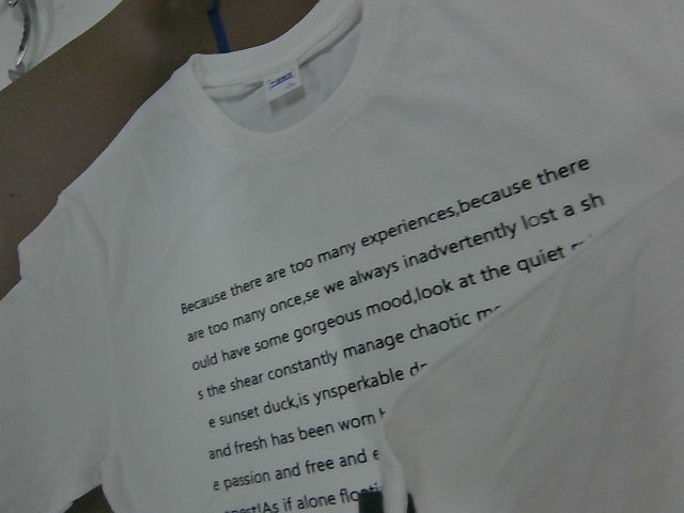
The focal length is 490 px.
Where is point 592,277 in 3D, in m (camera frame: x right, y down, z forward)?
(0.129, 0.012, 0.255)

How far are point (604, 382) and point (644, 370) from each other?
0.067 ft

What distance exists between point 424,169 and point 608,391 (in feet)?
0.551

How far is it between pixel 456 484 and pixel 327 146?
0.770ft

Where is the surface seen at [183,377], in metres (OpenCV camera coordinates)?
(-0.126, 0.097, 0.391)

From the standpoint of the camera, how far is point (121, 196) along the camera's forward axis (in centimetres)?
43.5

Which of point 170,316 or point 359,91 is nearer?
point 359,91

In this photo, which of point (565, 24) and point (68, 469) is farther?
point (68, 469)

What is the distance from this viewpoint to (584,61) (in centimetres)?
29.1

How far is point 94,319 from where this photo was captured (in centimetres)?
43.5

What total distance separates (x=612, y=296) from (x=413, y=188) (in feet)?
0.446

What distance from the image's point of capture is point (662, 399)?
0.240m

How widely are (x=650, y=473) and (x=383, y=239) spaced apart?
194 millimetres

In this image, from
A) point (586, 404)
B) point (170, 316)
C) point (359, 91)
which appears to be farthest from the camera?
point (170, 316)

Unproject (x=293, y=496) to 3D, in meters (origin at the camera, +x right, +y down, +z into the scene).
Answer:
(-0.034, 0.167, 0.341)

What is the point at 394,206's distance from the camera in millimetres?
333

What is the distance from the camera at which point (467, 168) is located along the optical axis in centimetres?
31.5

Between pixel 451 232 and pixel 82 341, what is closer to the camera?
pixel 451 232

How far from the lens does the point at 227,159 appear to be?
15.46 inches

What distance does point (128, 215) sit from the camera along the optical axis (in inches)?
16.91

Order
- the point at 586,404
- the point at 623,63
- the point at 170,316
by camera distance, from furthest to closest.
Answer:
the point at 170,316
the point at 623,63
the point at 586,404

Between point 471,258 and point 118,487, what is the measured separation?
34.1 centimetres

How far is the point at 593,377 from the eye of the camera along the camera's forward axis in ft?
0.804
